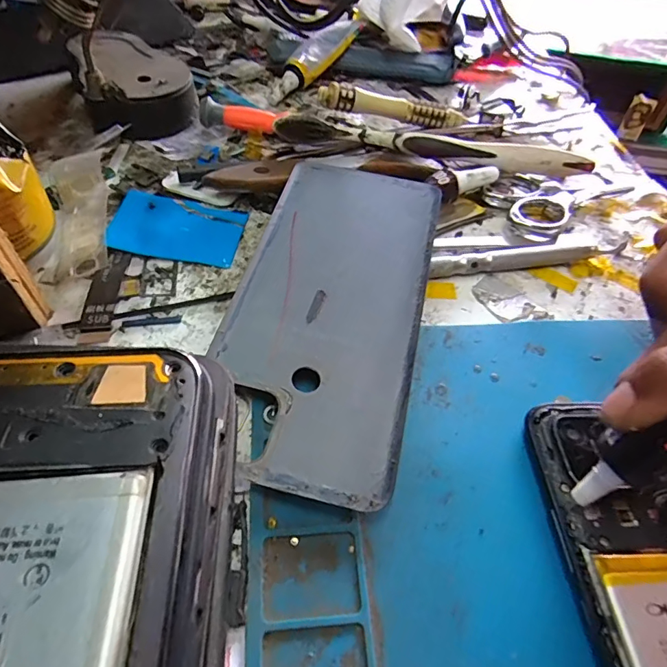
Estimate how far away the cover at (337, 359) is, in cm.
18.7
